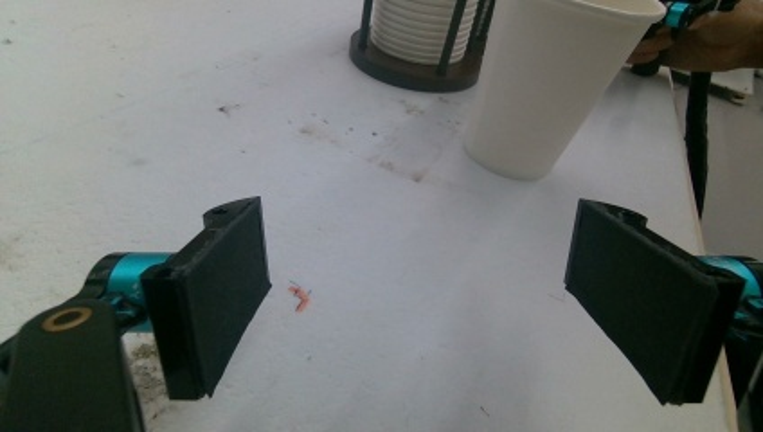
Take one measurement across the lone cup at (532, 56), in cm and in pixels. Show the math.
Actual span: about 6.1 cm
Endpoints: (491, 26), (595, 102)
Apparent span = sqrt((595 - 491)^2 + (102 - 26)^2) = 129 px
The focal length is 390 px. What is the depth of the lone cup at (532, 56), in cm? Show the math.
Distance from the camera = focal length * actual span / apparent span = 390 * 6.1 / 129 = 18.4 cm
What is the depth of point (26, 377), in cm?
5.0
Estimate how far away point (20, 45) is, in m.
0.246
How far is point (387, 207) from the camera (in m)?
0.186
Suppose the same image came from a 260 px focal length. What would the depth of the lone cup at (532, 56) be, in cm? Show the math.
Distance from the camera = focal length * actual span / apparent span = 260 * 6.1 / 129 = 12.3 cm
